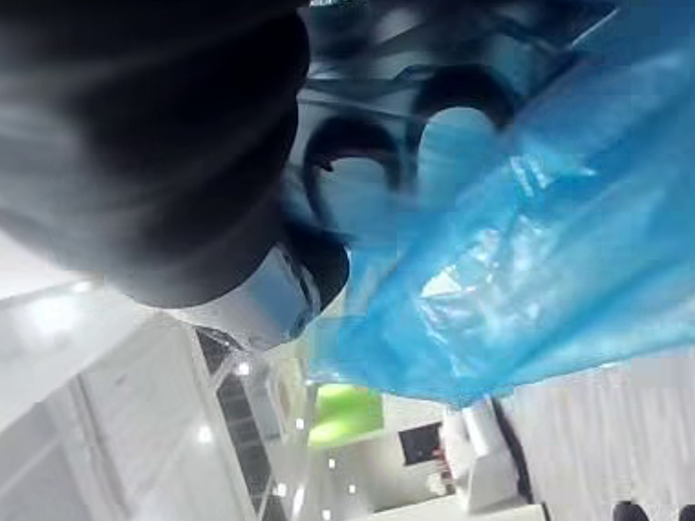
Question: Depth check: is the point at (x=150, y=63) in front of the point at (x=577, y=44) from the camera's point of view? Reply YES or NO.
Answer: YES.

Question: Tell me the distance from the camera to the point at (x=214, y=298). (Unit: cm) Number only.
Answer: 7.5

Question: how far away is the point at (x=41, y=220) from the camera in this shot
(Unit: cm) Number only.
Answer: 5.5

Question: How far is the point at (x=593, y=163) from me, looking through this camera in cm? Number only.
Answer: 6.9

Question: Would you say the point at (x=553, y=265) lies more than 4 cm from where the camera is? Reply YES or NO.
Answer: YES.

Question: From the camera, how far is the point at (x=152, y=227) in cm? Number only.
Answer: 5.8

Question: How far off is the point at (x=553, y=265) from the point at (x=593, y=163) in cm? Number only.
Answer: 1.4

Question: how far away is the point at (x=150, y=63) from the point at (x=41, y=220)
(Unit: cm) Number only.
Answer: 2.1

